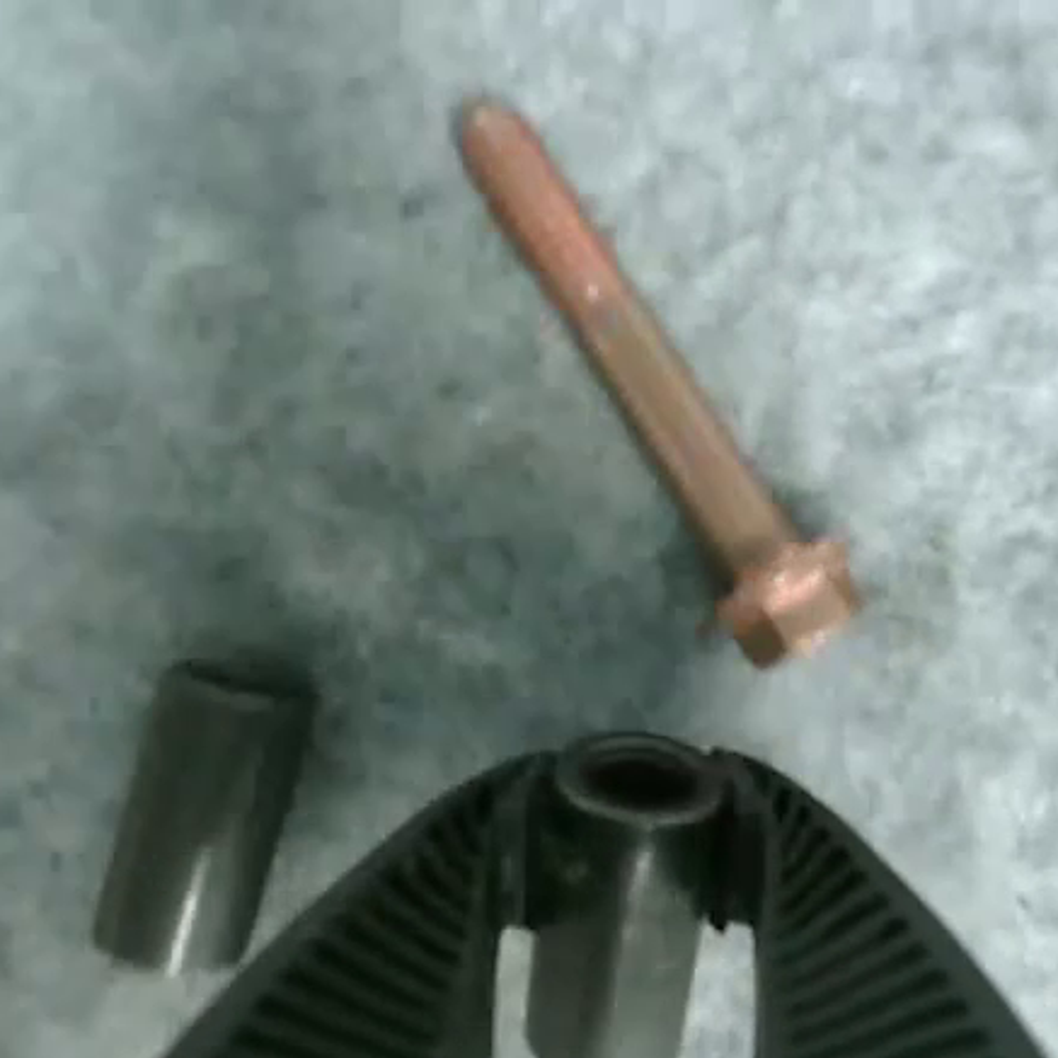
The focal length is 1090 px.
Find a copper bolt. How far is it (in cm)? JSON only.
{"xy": [792, 594], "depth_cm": 11.9}
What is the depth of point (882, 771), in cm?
13.0
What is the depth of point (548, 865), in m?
0.110
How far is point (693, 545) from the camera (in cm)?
13.1
